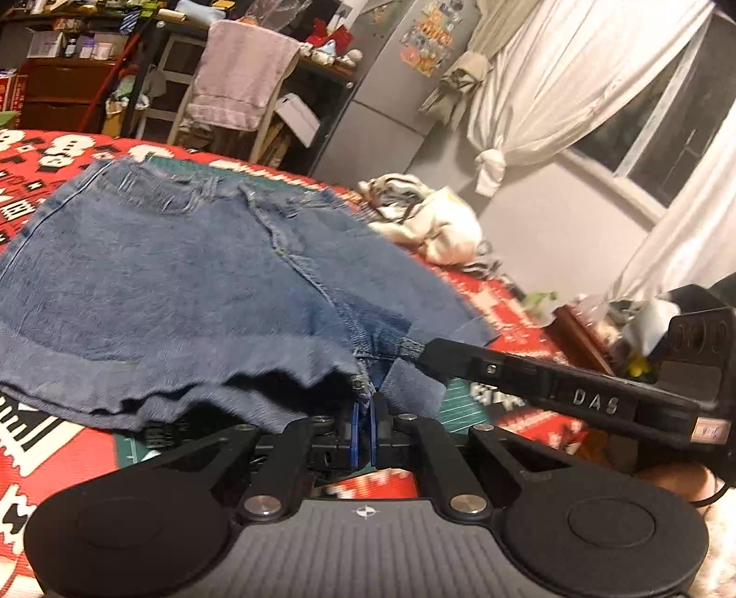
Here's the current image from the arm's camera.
How far does the pink towel lie from the point of view of this shot? Answer: 91 cm
Locate the grey fridge with one point. Answer: 390,88
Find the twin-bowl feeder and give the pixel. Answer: not in view
